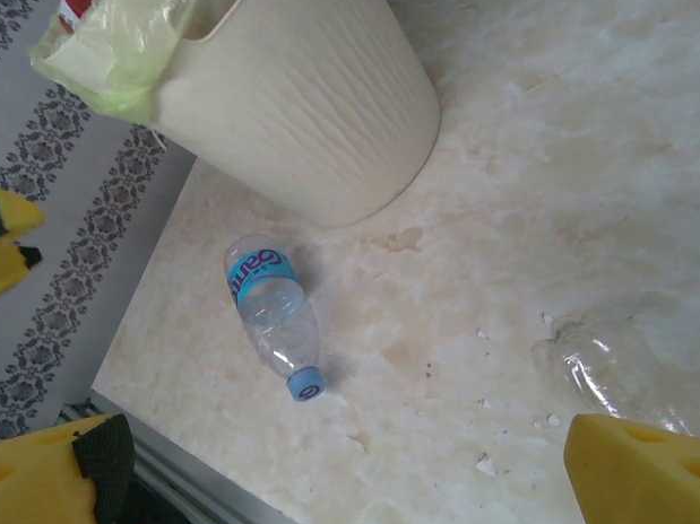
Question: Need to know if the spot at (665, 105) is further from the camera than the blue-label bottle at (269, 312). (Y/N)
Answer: N

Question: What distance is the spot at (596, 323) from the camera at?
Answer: 30.3 cm

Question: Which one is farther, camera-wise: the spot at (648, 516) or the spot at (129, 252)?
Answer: The spot at (129, 252)

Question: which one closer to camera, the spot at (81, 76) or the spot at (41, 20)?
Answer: The spot at (81, 76)

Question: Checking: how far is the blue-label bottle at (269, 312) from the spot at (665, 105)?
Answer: 37.3 cm

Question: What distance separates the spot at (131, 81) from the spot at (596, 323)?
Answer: 35.7 cm

